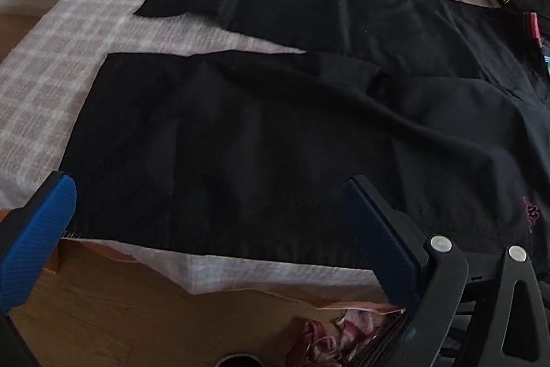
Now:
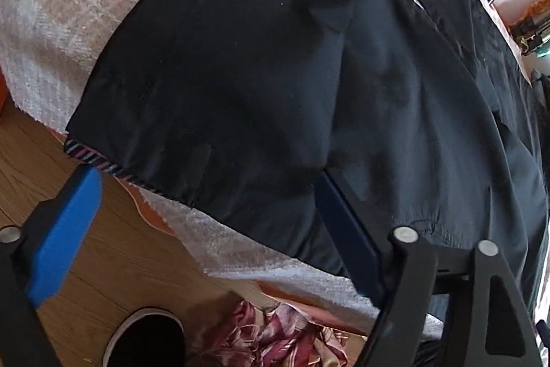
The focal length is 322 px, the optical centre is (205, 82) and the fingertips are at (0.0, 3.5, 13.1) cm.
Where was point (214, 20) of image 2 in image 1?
[97, 150]
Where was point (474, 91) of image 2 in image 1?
[316, 85]
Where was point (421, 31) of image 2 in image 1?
[242, 73]
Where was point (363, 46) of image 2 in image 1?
[195, 114]
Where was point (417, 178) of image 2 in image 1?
[261, 179]
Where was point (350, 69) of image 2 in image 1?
[184, 135]
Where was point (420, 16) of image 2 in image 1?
[244, 61]
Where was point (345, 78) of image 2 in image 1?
[180, 142]
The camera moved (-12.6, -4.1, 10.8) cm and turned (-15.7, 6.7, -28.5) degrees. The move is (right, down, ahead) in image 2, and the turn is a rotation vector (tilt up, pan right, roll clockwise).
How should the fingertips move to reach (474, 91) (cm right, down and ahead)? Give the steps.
Same point in image 1: (316, 85)
Lens distortion: too large to triangulate
Depth by eye ≈ 17.9 cm
Right of the camera ≈ 20.2 cm
Down from the camera ≈ 0.7 cm
From the fingertips = (right, down, depth) - fingertips = (20.2, 0.7, 17.9) - (0.0, 3.5, 13.1) = (20.2, -2.8, 4.8) cm
Between the fingers? no
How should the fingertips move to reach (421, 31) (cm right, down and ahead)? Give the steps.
Same point in image 1: (242, 73)
Lens distortion: too large to triangulate
Depth by eye ≈ 19.0 cm
Right of the camera ≈ 15.4 cm
Down from the camera ≈ -3.7 cm
From the fingertips = (right, down, depth) - fingertips = (15.4, -3.7, 19.0) - (0.0, 3.5, 13.1) = (15.4, -7.2, 5.9) cm
Between the fingers? no
